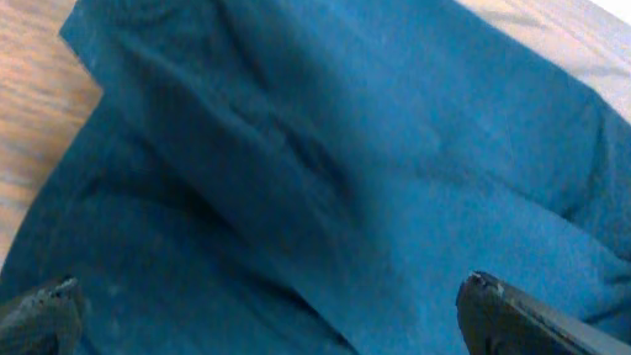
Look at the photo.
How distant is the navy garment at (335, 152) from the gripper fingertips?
12.6cm
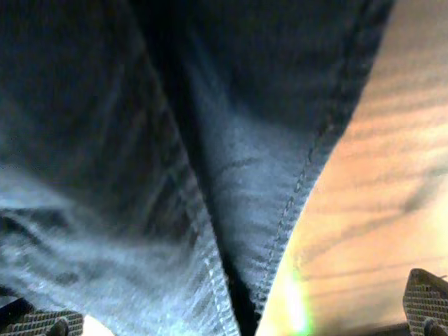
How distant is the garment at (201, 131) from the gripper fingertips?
5.5cm
